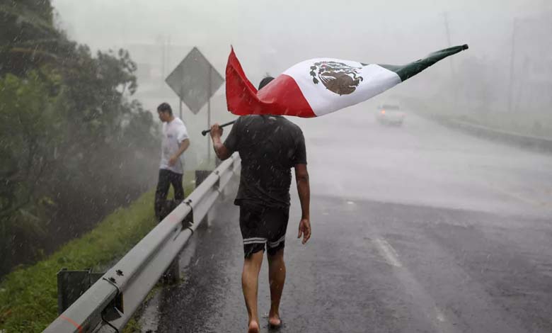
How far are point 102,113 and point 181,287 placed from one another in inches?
609

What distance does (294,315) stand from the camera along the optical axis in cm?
514

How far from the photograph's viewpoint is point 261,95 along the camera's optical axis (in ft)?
14.2

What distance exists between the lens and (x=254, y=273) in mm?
4566

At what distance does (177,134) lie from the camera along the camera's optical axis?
8.56 meters

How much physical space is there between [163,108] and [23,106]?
16.5 ft

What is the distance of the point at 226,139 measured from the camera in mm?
4547

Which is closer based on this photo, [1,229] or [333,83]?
[333,83]

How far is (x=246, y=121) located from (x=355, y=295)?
209 centimetres

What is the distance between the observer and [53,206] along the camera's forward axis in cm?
1748

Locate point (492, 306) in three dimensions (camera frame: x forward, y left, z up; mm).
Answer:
(5445, -1828, -1178)

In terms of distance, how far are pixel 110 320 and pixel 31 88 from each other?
10.1 m

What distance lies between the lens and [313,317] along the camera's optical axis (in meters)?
5.09

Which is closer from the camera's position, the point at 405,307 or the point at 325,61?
the point at 325,61

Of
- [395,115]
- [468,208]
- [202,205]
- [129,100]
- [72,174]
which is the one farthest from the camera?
[395,115]

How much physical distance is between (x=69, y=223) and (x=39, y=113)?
228 inches

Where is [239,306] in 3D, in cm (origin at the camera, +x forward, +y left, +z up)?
(541, 31, -117)

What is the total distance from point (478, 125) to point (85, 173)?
25737 millimetres

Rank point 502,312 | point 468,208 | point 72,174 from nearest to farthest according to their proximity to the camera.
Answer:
point 502,312, point 468,208, point 72,174

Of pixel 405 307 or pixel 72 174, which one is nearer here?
pixel 405 307

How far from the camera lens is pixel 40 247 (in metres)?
14.5

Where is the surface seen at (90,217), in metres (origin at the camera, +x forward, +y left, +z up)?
(19.61, 5.62, -1.54)

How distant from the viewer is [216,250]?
750 centimetres
